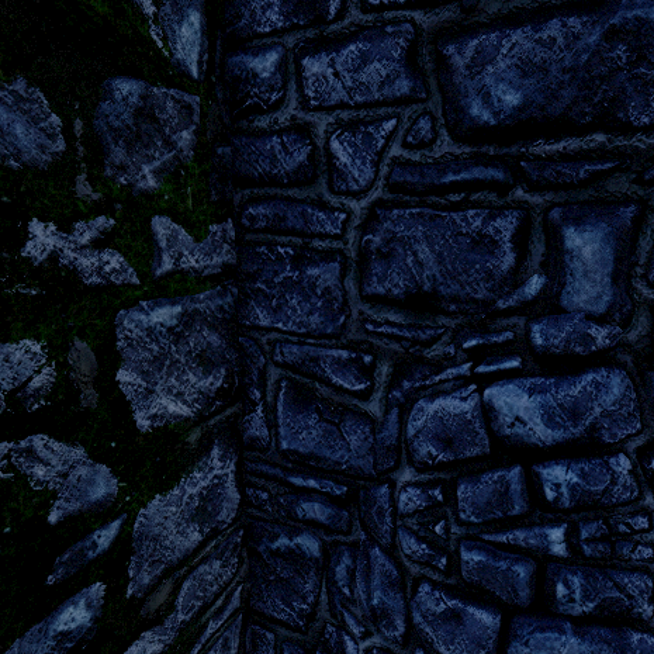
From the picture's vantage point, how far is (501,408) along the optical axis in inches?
78.7

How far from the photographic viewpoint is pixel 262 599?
335 centimetres

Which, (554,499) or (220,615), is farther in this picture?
(220,615)

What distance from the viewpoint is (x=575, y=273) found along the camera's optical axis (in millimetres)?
1890

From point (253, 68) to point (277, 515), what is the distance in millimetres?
2762

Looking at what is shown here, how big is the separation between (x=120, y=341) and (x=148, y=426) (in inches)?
19.3

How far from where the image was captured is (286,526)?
309 cm

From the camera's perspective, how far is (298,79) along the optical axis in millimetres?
2376

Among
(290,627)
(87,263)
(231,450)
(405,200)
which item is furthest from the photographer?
(290,627)

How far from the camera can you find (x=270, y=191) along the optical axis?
261cm

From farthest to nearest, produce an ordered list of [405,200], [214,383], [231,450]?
[231,450]
[214,383]
[405,200]

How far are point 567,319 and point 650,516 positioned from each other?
2.88 feet

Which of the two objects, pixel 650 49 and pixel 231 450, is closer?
pixel 650 49

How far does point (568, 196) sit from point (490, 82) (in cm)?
63

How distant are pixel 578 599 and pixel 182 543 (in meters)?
2.08

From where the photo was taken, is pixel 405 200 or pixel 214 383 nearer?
pixel 405 200

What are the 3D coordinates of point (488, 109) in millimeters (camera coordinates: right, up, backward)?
(740, 996, -1927)

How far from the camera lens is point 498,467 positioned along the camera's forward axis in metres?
2.06

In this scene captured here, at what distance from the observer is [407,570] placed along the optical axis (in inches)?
95.5

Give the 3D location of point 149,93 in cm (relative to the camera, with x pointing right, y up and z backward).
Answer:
(-84, 112, -219)

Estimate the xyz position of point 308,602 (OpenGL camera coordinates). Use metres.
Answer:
(-0.10, -1.81, -3.13)

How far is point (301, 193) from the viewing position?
251 centimetres

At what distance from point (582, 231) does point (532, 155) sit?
0.41 metres
